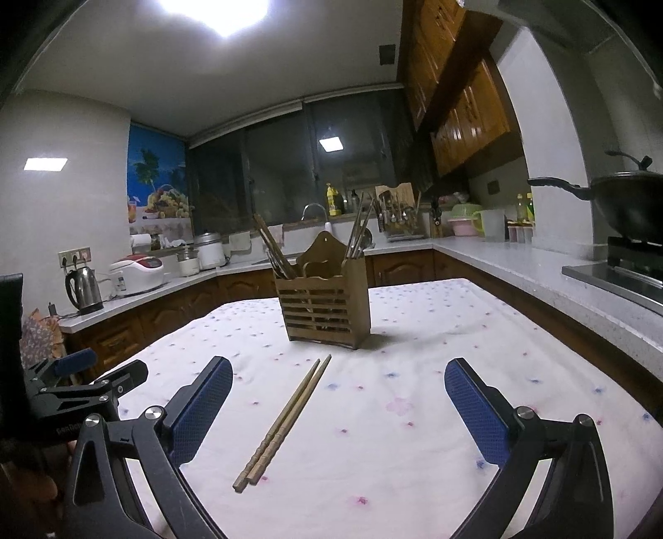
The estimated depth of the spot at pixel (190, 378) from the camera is 0.34m.
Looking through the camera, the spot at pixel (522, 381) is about 0.21m away.
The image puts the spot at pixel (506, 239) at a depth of 1.05m.
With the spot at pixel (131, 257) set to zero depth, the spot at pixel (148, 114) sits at 0.31m.
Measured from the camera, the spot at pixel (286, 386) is 0.31m away.
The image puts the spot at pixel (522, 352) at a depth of 0.26m.
